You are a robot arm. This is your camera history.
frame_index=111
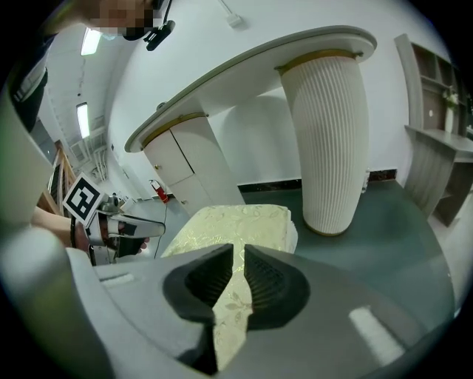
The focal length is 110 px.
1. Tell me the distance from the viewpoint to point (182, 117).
Approximately 40.2 cm.
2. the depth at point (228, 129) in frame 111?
Approximately 79.9 cm.
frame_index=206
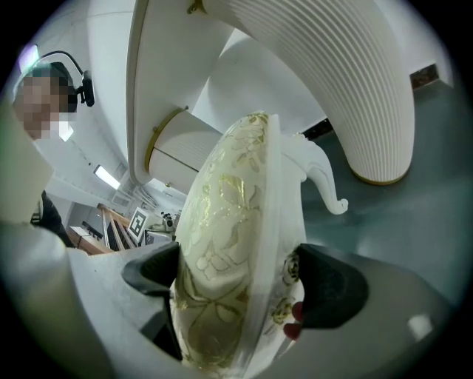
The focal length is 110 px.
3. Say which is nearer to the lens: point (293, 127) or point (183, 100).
Point (183, 100).
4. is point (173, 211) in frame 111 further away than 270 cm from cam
No.
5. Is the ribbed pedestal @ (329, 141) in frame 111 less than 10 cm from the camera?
No.
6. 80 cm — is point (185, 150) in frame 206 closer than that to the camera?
Yes.
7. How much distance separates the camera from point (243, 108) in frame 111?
Approximately 67.0 cm.
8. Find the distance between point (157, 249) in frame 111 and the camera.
Approximately 101.1 cm.
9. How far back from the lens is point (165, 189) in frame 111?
Approximately 176.5 cm.
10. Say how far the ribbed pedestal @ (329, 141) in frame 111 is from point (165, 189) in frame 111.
Approximately 217.0 cm.
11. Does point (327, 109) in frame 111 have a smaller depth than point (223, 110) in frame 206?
Yes.
